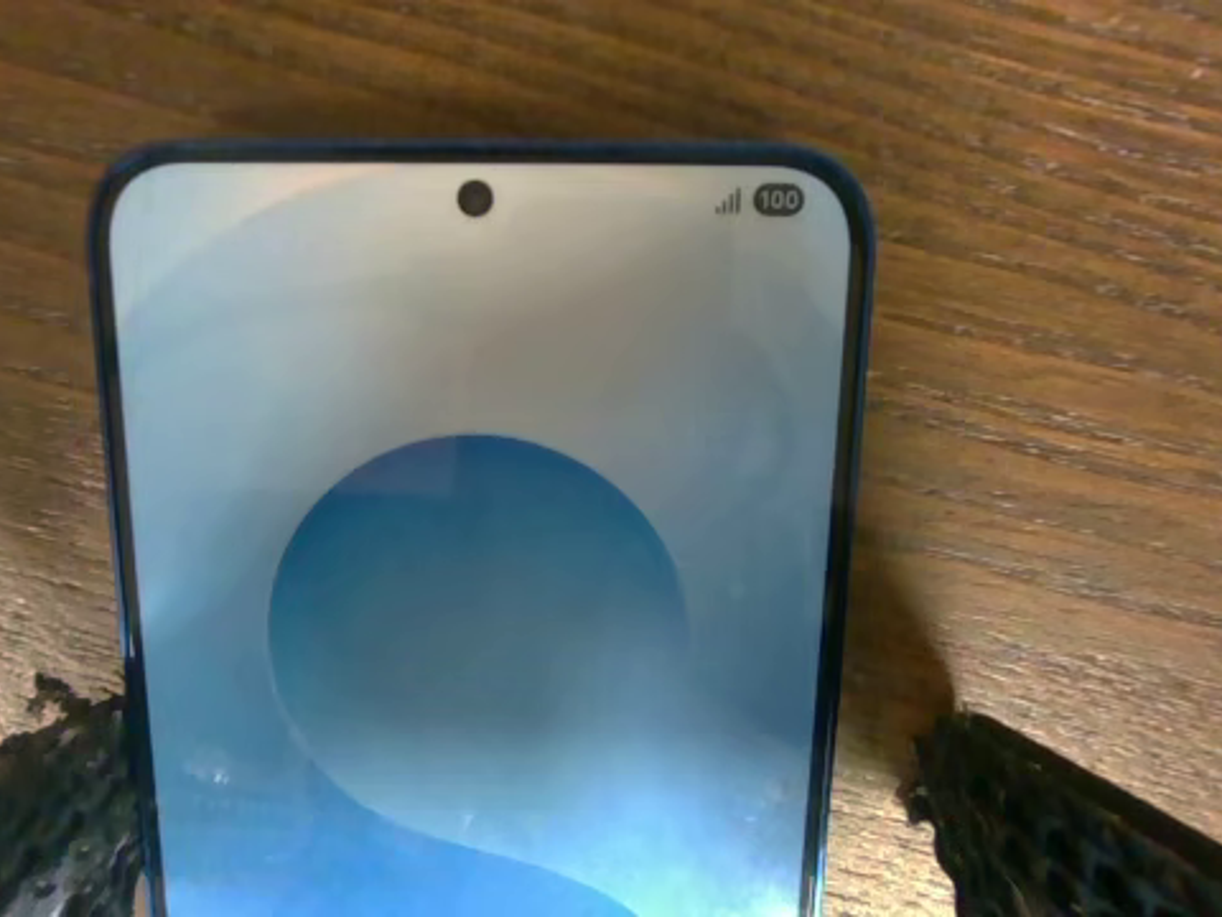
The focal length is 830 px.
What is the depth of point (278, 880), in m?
0.090
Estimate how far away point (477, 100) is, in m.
0.083
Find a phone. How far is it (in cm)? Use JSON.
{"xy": [482, 357], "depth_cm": 7.8}
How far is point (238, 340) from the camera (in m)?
0.078
